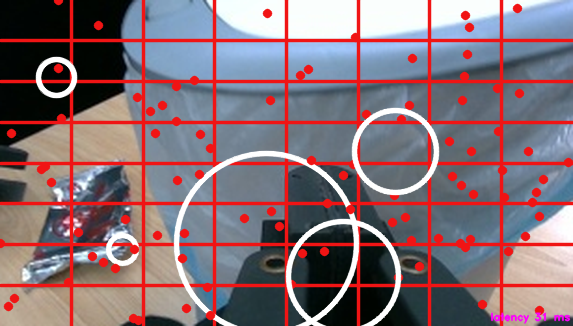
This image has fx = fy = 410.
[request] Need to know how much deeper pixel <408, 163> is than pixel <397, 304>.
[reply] The depth of pixel <408, 163> minus the depth of pixel <397, 304> comes out to 73 mm.
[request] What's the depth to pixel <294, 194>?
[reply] Pixel <294, 194> lies at roughly 92 mm from the camera.
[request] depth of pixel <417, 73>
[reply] The z-distance from the camera to pixel <417, 73> is 121 mm.
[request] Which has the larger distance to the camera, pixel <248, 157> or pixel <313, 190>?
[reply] Of the two, pixel <248, 157> and pixel <313, 190>, the farther is pixel <248, 157>.
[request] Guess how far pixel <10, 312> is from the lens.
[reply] Relative to the camera, pixel <10, 312> sits at a depth of 350 mm.
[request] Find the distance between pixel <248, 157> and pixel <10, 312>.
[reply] Pixel <248, 157> and pixel <10, 312> are 342 mm apart.
